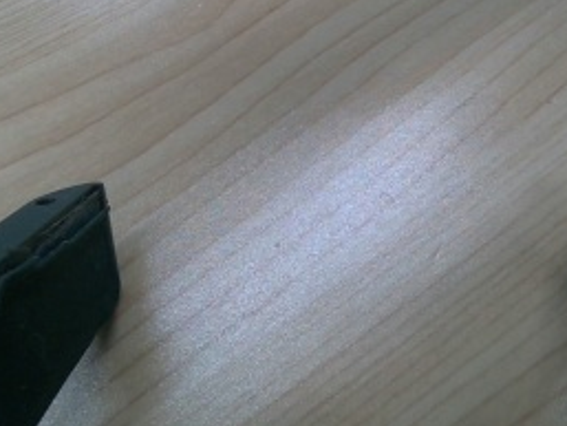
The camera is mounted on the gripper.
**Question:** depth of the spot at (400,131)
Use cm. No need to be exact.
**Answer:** 11 cm

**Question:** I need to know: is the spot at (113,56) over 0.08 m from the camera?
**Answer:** Yes

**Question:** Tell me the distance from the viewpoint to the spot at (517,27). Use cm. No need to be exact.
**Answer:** 12 cm

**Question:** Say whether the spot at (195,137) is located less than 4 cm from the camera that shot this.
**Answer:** No

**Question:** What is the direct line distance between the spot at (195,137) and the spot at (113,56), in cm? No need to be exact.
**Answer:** 3 cm

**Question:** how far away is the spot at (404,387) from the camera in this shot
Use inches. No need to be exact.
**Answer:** 3 in

